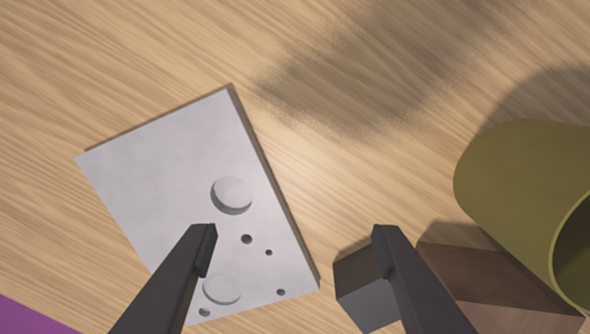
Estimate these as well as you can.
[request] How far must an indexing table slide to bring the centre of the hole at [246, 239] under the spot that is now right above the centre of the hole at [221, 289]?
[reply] Around 60mm
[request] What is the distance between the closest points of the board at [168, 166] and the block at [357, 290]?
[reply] Around 17mm
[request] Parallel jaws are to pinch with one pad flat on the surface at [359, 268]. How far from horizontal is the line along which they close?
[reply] Around 0°
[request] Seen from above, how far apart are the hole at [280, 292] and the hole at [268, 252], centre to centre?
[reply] Around 42mm
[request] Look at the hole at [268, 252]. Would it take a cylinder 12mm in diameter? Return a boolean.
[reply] False
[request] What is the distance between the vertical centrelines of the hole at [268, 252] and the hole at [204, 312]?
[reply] Around 94mm
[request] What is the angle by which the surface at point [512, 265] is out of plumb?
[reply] Around 0°
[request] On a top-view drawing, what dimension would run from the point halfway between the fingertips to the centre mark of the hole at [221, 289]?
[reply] Around 144mm
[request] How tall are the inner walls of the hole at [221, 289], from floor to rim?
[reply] Around 3mm
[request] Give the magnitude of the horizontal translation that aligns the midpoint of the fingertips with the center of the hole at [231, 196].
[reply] Around 65mm
